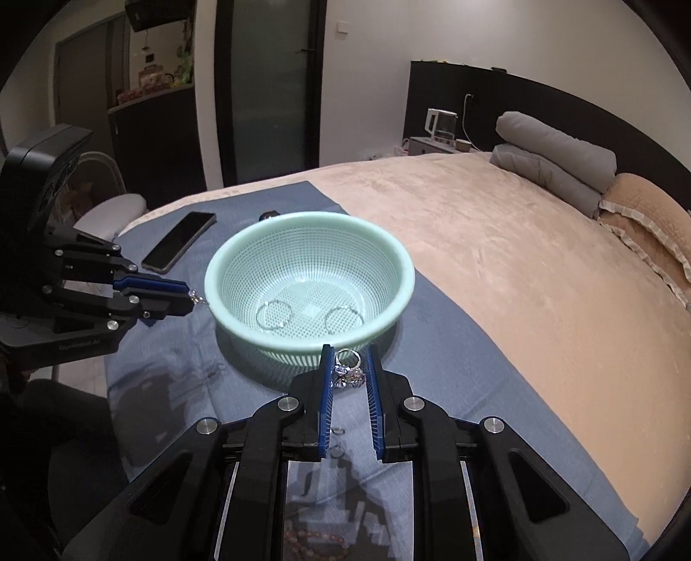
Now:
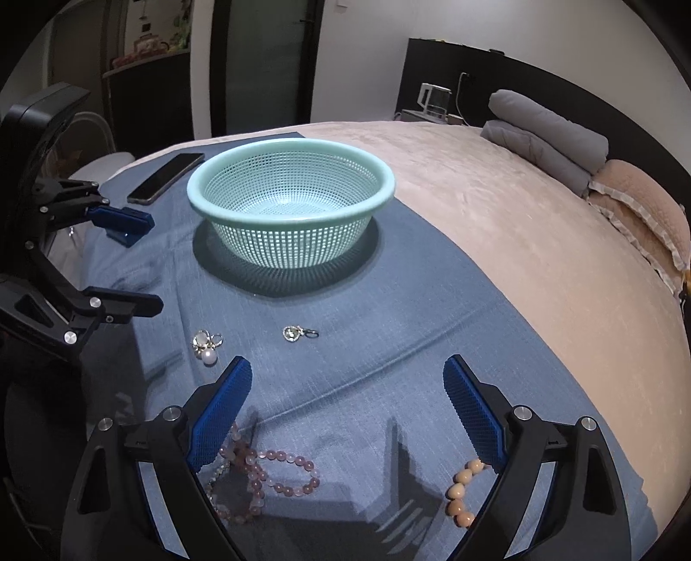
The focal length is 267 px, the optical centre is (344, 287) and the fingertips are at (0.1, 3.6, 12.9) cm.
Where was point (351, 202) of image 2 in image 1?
[370, 283]
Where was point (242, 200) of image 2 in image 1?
[260, 281]
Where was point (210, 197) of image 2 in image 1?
[228, 289]
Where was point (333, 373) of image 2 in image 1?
[359, 467]
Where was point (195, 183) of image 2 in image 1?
[212, 281]
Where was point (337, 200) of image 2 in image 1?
[357, 279]
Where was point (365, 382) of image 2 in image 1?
[386, 473]
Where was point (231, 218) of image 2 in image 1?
[255, 340]
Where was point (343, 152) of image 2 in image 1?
[358, 229]
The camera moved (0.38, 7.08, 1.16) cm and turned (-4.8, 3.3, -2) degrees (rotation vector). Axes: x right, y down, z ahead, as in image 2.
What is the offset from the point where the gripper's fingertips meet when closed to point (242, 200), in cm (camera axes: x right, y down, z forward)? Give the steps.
In image 1: (260, 281)
Lens distortion: too large to triangulate
Depth by eye ≈ 30.6 cm
Right of the camera ≈ -12.8 cm
Down from the camera ≈ -10.9 cm
From the fingertips = (right, down, depth) − fingertips = (-12.8, -10.9, 30.6) − (0.1, 3.6, 12.9) = (-12.9, -14.5, 17.7) cm
Between the fingers? no
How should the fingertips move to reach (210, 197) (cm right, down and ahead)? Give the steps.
In image 1: (228, 289)
Lens distortion: too large to triangulate
Depth by eye ≈ 24.6 cm
Right of the camera ≈ -14.3 cm
Down from the camera ≈ -9.6 cm
From the fingertips = (right, down, depth) − fingertips = (-14.3, -9.6, 24.6) − (0.1, 3.6, 12.9) = (-14.4, -13.2, 11.7) cm
Between the fingers? no
